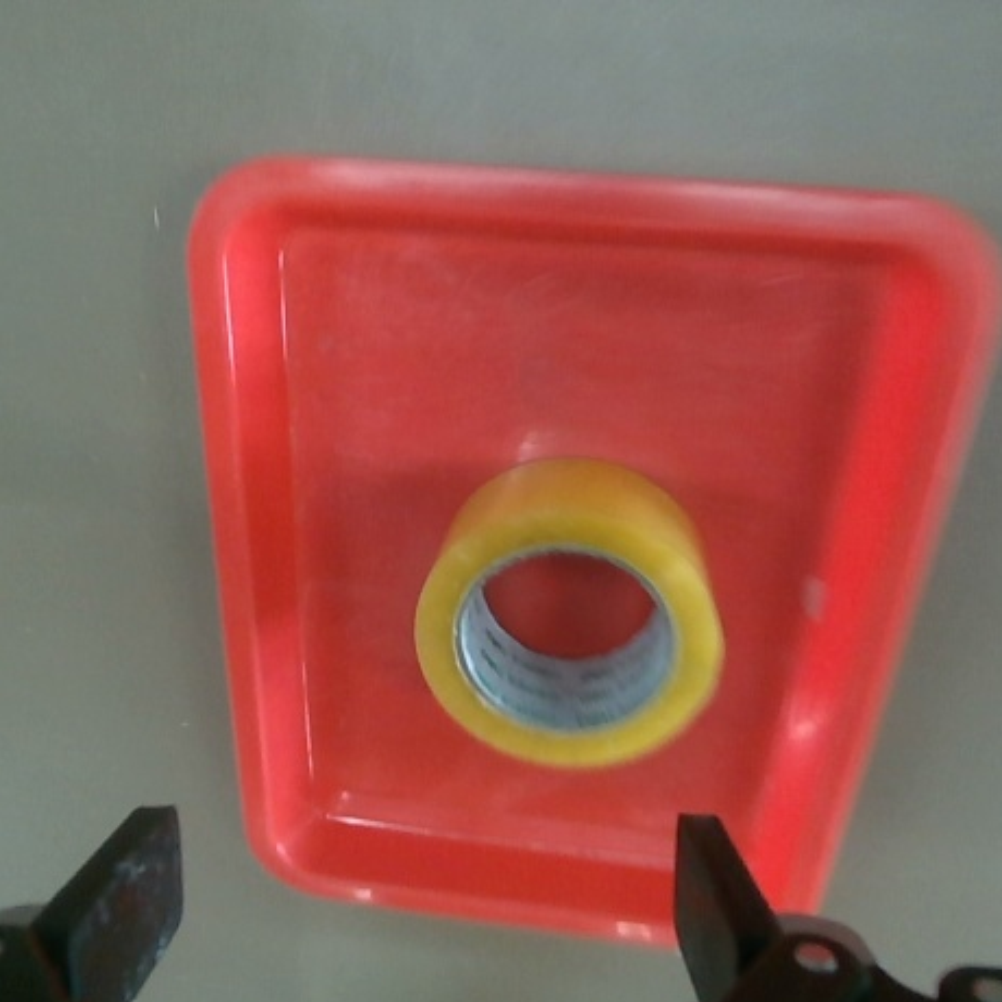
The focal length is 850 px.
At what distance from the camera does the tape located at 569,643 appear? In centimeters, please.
about 36.6 centimeters
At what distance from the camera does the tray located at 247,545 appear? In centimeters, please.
about 33.2 centimeters
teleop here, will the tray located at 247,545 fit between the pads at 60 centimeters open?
yep
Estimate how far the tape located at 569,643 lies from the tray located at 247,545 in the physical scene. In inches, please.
about 5.6 inches
